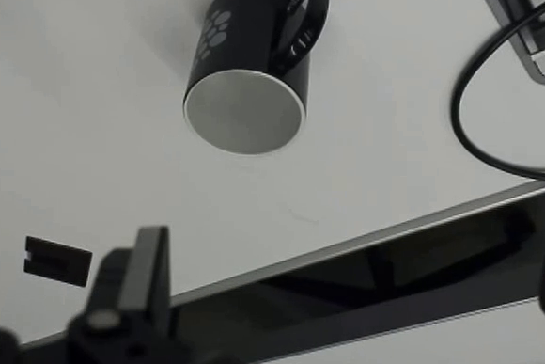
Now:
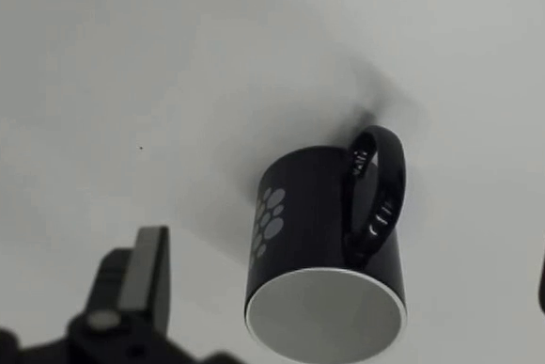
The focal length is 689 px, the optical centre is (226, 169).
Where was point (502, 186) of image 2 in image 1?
[396, 44]
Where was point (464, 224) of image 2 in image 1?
[362, 71]
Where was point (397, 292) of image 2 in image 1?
[302, 100]
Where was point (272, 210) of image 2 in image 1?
[218, 26]
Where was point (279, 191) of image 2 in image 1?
[226, 13]
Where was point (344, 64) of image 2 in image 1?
out of view
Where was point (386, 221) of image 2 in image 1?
[305, 45]
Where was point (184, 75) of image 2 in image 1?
out of view
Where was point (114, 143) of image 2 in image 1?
out of view
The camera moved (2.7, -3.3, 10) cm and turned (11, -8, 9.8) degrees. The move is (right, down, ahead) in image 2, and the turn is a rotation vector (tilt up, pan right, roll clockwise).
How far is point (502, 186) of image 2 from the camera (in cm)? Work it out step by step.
Match in image 1: (396, 44)
Lens distortion: small
With the camera's turn undone = (396, 44) rotated by (-11, 8, -9.8) degrees = (484, 139)
Parallax in y = 139 - 186 = -47 px
Pixels from centre = 139 - 169 = -30 px
Depth = (focal length · move down - pixels from centre · move ahead) / parallax = (689 · (-3.3) - (-30) · 10) / (-47) = (-2273.7 - (-300)) / (-47) = -1973.7 / (-47) = 42.0 cm
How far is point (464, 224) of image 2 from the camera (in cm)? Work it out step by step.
Match in image 1: (362, 71)
Lens distortion: small
With the camera's turn undone = (362, 71) rotated by (-11, 8, -9.8) degrees = (455, 172)
Parallax in y = 172 - 224 = -52 px
Pixels from centre = 172 - 169 = 3 px
Depth = (focal length · move down - pixels from centre · move ahead) / parallax = (689 · (-3.3) - 3 · 10) / (-52) = (-2273.7 - 30) / (-52) = -2303.7 / (-52) = 44.3 cm
